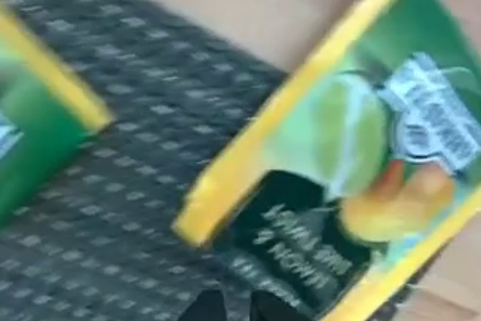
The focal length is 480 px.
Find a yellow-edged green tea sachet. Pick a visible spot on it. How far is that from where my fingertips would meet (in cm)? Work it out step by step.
Where the fingertips would meet: at (245, 313), depth ≈ 10.9 cm
Yellow-edged green tea sachet: at (388, 141), depth ≈ 11.5 cm
Forward = object depth - fingertip depth = 11.5 - 10.9 = 0.6 cm
Right of the fingertips ≈ 3.5 cm
Down from the fingertips ≈ -4.0 cm
Distance = √(forward² + right² + down²) = √(0.6² + 3.5² + (-4.0)²) = 5.3 cm
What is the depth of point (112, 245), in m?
0.12
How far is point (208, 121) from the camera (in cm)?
11.0
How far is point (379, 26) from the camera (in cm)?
10.4
